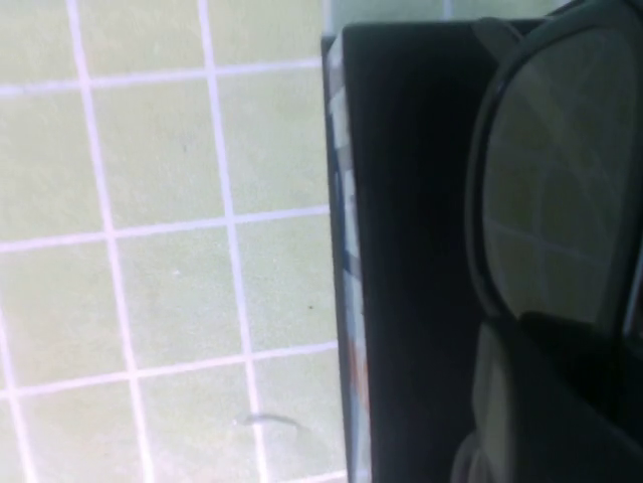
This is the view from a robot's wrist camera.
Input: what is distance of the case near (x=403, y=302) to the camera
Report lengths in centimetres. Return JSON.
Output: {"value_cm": 20.9}
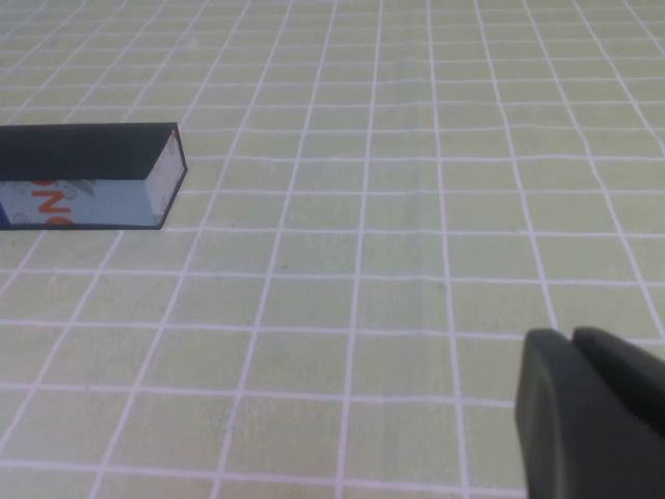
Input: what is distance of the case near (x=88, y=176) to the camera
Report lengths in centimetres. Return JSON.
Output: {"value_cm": 35.6}
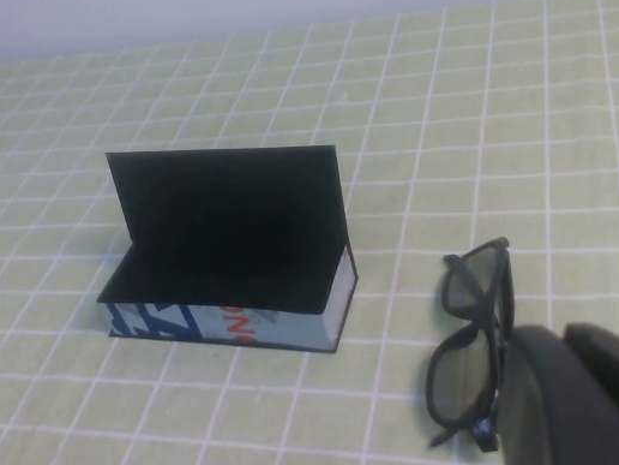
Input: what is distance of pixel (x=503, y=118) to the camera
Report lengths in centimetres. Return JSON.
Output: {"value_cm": 58.6}
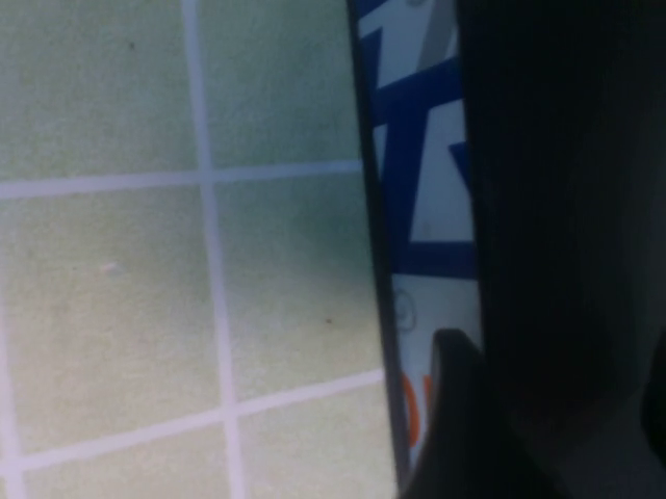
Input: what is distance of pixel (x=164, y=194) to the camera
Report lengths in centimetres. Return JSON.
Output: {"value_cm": 12.1}
